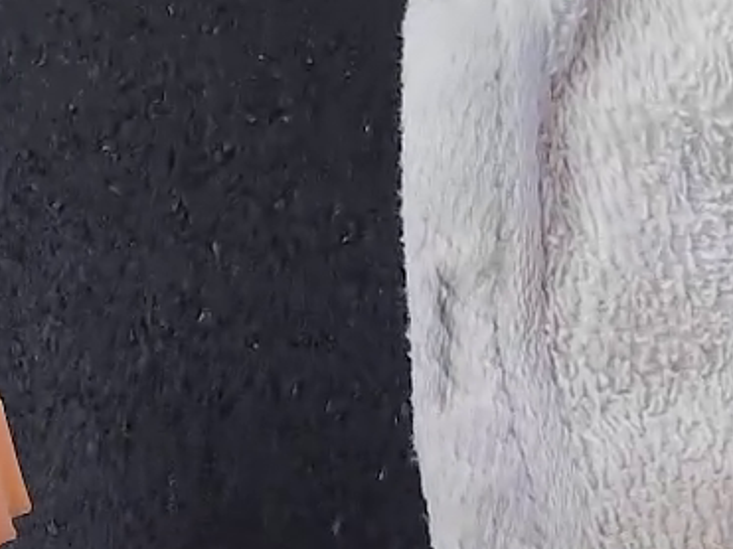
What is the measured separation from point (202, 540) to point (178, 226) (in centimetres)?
4.1

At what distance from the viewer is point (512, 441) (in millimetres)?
131

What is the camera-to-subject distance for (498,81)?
5.59 inches

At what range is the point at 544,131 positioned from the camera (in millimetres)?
140

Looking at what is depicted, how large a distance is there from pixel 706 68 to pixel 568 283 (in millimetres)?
37

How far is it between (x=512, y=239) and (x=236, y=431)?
0.042m

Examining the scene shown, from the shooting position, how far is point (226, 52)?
0.481ft

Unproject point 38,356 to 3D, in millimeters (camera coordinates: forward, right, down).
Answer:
(136, -43, 11)

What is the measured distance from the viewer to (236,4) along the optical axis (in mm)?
148

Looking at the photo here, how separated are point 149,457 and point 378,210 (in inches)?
1.69

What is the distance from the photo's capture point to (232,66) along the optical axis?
0.479 feet

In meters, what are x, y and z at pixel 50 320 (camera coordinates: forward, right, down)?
(0.137, -0.042, 0.006)

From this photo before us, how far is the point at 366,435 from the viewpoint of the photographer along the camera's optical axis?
0.132m

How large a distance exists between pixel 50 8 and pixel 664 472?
4.21 inches

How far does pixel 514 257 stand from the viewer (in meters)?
0.136

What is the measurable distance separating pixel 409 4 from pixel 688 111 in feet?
0.134

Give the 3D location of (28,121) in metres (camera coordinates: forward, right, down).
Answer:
(0.145, -0.048, -0.021)

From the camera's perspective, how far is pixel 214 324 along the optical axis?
137 millimetres
